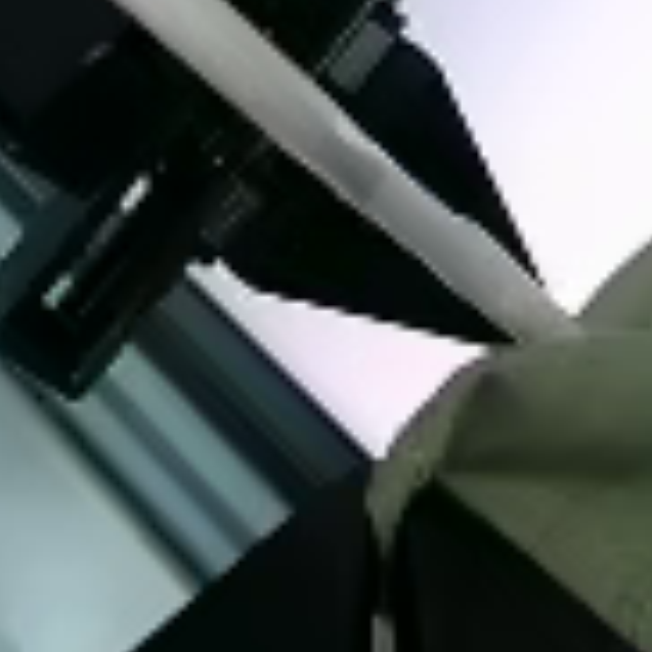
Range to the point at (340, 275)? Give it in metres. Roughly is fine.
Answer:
0.34m
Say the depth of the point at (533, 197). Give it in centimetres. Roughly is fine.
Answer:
51cm
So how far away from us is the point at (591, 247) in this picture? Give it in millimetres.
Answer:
500mm
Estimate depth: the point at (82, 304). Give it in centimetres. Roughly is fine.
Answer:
32cm
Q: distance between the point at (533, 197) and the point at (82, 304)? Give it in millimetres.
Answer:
226mm
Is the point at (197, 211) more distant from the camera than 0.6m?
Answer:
nope
